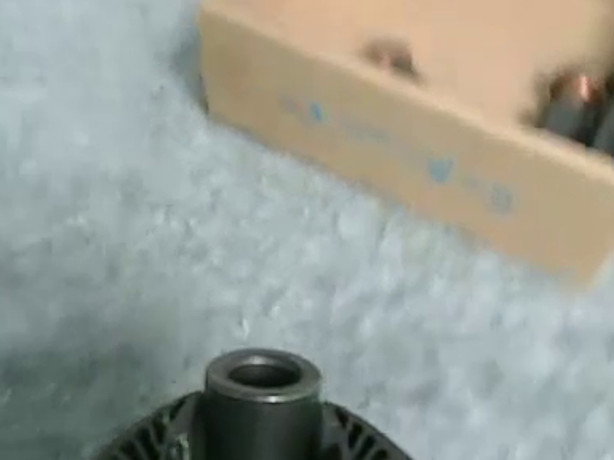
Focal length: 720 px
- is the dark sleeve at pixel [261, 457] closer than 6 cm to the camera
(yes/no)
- no
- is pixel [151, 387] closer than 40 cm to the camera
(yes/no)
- yes
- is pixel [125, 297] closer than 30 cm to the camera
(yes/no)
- yes
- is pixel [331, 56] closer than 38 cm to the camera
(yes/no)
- yes
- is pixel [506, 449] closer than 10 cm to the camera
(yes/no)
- no
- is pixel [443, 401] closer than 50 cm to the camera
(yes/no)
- yes
